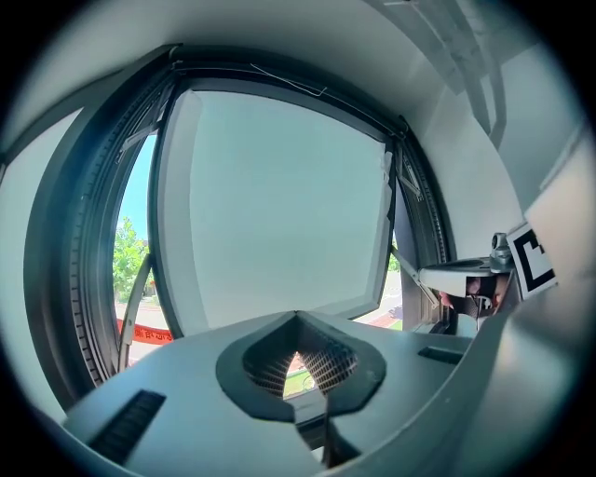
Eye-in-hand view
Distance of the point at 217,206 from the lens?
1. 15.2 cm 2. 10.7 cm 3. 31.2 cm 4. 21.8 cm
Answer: 3
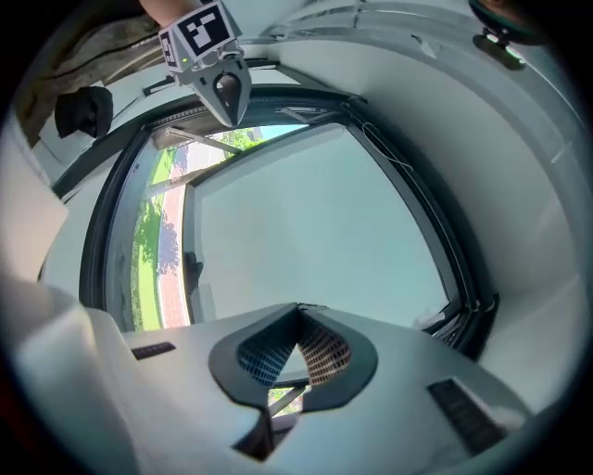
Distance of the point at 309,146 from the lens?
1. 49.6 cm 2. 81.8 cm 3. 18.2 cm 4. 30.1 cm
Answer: 1
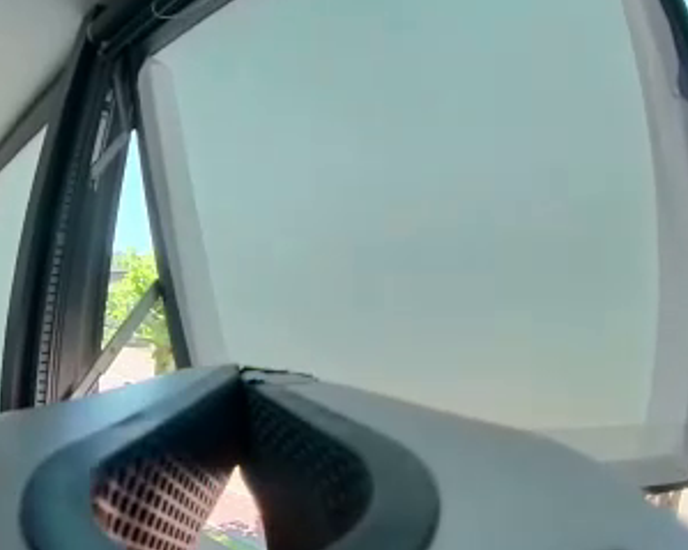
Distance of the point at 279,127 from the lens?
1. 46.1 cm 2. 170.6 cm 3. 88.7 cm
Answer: 1
